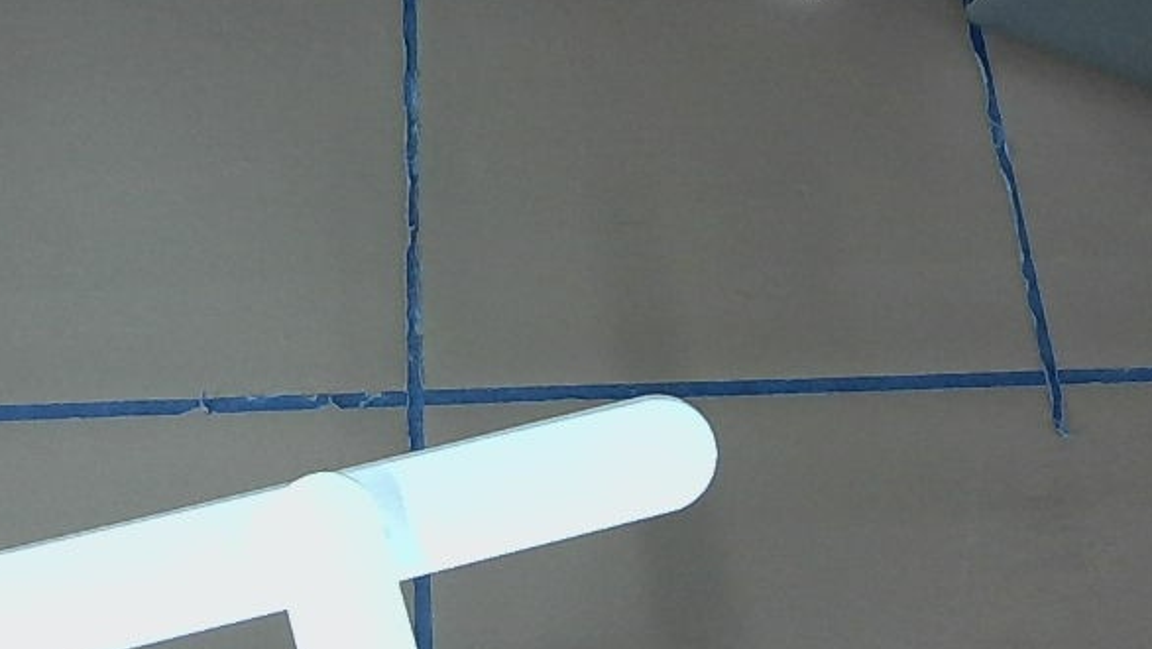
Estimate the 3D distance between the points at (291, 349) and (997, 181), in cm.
48.4
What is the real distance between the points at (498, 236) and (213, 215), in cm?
18.5
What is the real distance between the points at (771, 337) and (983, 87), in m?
0.248
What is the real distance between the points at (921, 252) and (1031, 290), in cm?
7.5
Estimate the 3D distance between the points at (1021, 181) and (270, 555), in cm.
64.5
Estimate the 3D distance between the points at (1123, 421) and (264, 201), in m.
0.561
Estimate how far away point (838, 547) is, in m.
0.810
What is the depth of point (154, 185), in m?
0.886
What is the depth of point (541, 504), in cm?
46.9
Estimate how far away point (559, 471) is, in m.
0.476
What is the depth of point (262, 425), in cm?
82.1
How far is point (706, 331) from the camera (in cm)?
86.0
